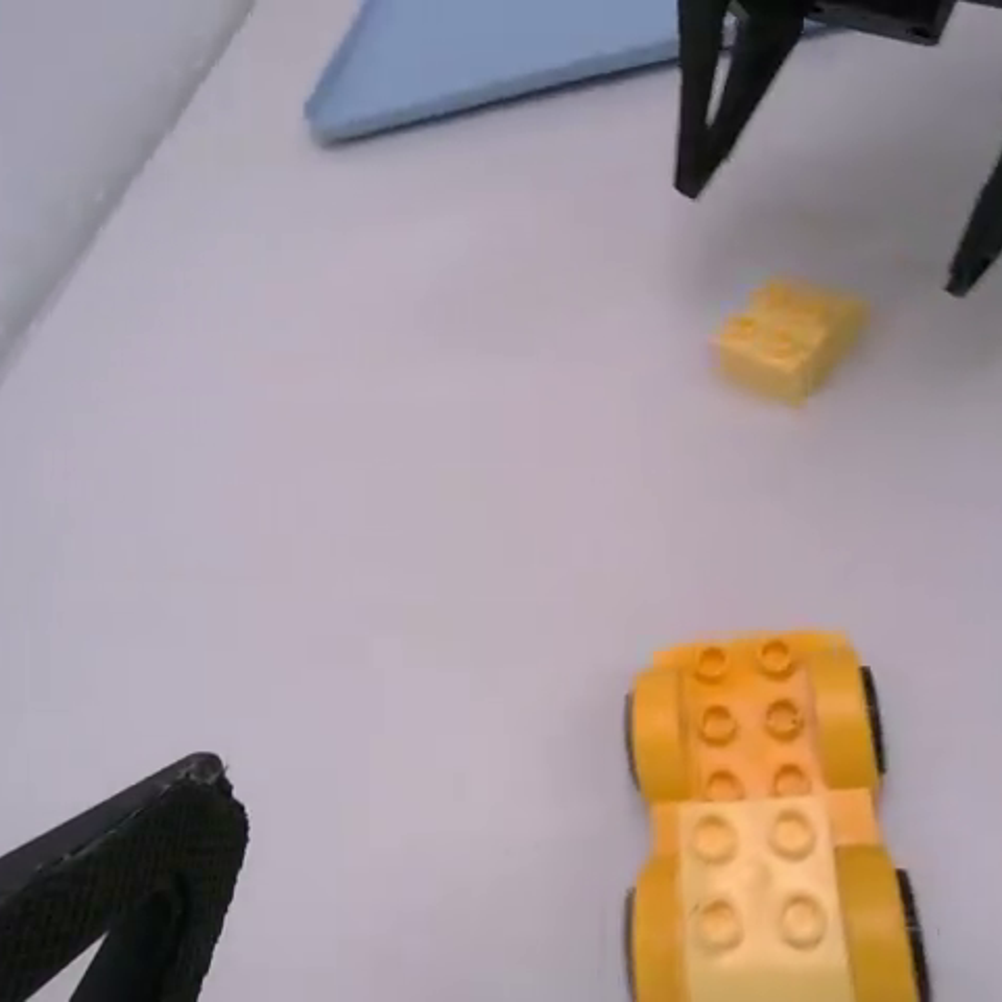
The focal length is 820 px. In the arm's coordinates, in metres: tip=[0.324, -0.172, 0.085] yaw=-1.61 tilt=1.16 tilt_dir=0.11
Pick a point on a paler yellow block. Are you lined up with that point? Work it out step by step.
Paler yellow block: at (760, 909)
Spot straight below the gripper: (763, 943)
Error right in the image ≈ 0.000 m
Error up in the image ≈ 0.007 m
Image right, in the arm's axes = (cos(yaw), sin(yaw)) = (cos(-1.61), sin(-1.61)) = (-0.039, -0.999)
Image up, in the arm's axes = (-sin(yaw), cos(yaw)) = (0.999, -0.039)
Move = error right × image right + error up × image up = 0.000 × (-0.039, -0.999) + 0.007 × (0.999, -0.039) = (0.007, 0.000) m
New position = tip + move = (0.324, -0.172) + (0.007, 0.000) = (0.331, -0.172) m
Length of the move = √(0.007² + 0.000²) = 0.007 m
Lined up (within 0.02 m)? 0.007 < 0.02, so yes
